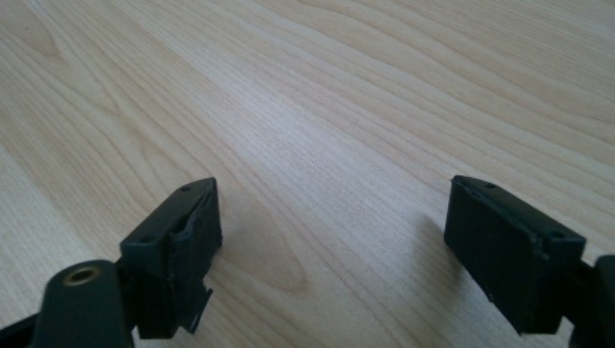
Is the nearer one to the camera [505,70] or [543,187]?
[543,187]

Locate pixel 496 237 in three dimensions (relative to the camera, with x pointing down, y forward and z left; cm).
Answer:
(1.4, 6.9, -4.2)

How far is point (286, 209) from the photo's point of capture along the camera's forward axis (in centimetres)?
11.0

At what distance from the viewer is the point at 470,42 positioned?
0.500 feet

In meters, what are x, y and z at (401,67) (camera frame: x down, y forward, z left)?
(-0.049, 0.144, -0.043)

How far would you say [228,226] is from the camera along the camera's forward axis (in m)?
0.108

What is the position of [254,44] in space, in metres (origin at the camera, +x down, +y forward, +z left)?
(-0.062, 0.152, 0.025)

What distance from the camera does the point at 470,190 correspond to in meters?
0.079

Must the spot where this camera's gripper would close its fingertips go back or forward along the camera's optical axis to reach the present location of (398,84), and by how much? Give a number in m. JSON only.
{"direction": "forward", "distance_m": 0.026}

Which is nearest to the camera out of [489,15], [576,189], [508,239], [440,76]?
[508,239]

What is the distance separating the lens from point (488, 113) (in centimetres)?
13.1

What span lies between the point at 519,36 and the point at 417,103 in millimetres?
73

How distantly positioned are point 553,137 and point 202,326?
14.6 centimetres

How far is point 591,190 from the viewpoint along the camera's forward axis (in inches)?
4.48

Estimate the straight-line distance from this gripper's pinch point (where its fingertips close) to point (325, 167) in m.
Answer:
0.011

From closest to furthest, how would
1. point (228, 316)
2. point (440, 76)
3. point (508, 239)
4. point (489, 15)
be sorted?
point (508, 239) → point (228, 316) → point (440, 76) → point (489, 15)

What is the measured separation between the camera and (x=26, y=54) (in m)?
0.149

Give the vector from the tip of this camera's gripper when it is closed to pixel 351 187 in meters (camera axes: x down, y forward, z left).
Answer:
(-0.001, 0.002, -0.007)

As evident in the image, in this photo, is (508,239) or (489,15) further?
(489,15)

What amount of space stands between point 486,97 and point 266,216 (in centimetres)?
10.6

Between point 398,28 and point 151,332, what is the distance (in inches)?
6.34

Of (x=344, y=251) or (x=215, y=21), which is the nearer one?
(x=344, y=251)

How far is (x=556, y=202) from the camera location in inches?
4.39

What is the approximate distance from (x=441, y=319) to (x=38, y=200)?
0.464 feet

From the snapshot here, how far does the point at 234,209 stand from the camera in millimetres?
110

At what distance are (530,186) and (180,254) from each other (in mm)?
119

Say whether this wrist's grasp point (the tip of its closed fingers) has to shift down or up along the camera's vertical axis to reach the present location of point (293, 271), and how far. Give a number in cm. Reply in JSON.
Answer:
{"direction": "down", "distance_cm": 2.5}
